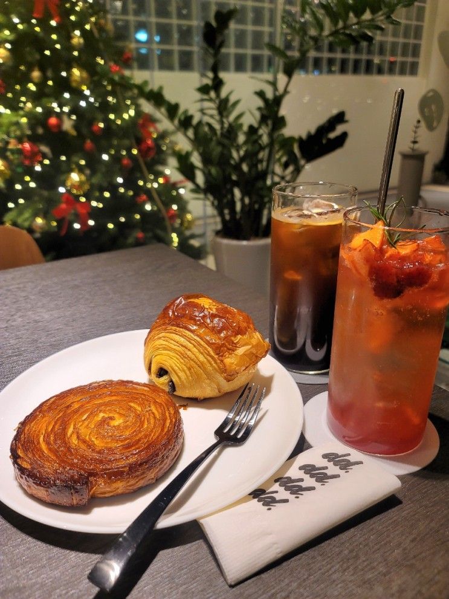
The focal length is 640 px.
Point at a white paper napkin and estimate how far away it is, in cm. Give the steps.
Pixel: (295, 508)
Endpoints: (215, 553), (374, 462)
Span in the image = √((374 − 215)² + (553 − 462)²) = 183 px
Real span ≈ 11.2 cm
Distance from the camera = focal length × real span ÷ span in the image = 640 × 11.2 ÷ 183 = 39.2 cm
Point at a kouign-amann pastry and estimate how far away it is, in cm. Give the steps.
Pixel: (96, 441)
Endpoints: (14, 466), (180, 417)
Span in the image = √((180 − 14)² + (466 − 417)²) = 173 px
Real span ≈ 11.2 cm
Distance from the camera = focal length × real span ÷ span in the image = 640 × 11.2 ÷ 173 = 41.4 cm
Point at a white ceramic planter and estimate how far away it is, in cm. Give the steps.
Pixel: (244, 261)
Endpoints: (213, 240), (269, 278)
Span in the image = √((269 − 213)² + (278 − 240)²) = 68 px
Real span ≈ 16.2 cm
Distance from the camera = focal length × real span ÷ span in the image = 640 × 16.2 ÷ 68 = 152.5 cm
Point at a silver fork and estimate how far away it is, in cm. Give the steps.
Pixel: (155, 510)
Endpoints: (93, 582), (263, 388)
Span in the image = √((263 − 93)² + (582 − 388)²) = 258 px
Real span ≈ 15.3 cm
Distance from the camera = focal length × real span ÷ span in the image = 640 × 15.3 ÷ 258 = 38.0 cm
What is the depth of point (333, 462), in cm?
42.3
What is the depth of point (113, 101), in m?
1.59
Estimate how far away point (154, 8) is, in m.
1.91
